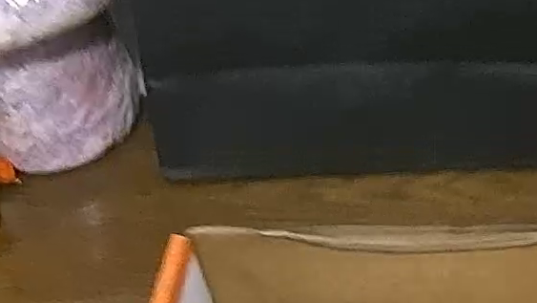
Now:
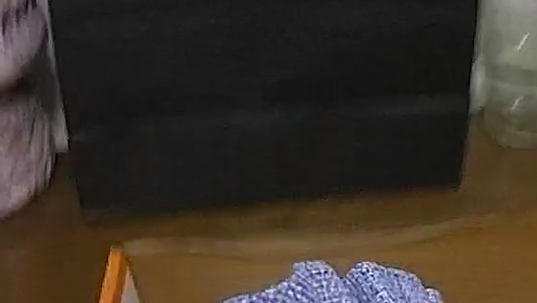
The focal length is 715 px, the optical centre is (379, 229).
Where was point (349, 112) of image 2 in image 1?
[472, 73]
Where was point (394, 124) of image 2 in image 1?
[523, 91]
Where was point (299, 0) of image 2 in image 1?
out of view
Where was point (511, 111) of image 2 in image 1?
out of view
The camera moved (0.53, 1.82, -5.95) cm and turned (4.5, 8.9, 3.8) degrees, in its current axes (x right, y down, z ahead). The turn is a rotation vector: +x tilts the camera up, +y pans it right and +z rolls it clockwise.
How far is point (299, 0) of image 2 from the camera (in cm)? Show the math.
Match in image 1: out of view, so can't triangulate
Estimated depth: about 39.5 cm
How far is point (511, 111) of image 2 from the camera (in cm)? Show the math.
Match in image 1: out of view, so can't triangulate
Estimated depth: about 53.2 cm
